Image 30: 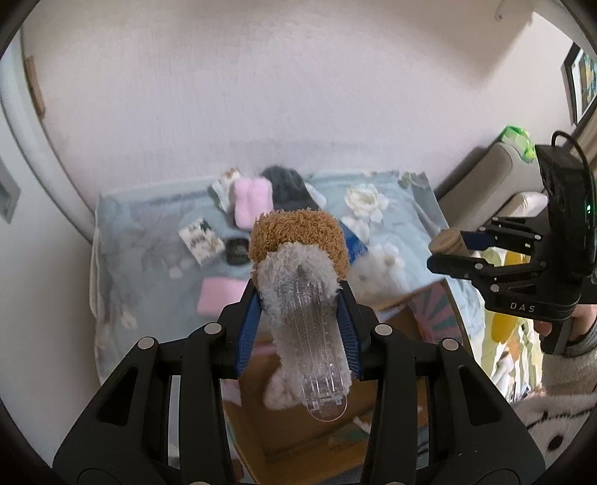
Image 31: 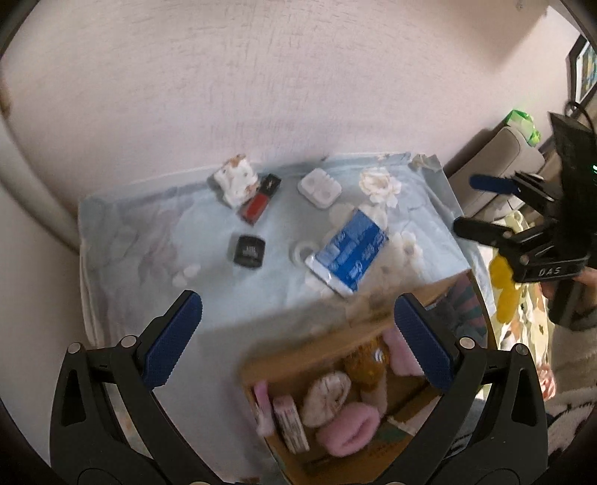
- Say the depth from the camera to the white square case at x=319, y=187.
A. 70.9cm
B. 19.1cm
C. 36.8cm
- C. 36.8cm
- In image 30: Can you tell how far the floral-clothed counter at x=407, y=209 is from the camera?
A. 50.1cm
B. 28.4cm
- A. 50.1cm
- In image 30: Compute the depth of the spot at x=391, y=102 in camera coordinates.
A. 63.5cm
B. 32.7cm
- B. 32.7cm
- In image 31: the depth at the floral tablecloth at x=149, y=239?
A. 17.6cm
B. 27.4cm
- B. 27.4cm
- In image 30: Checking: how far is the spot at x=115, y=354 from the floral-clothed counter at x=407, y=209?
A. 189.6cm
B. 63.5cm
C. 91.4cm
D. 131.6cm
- B. 63.5cm
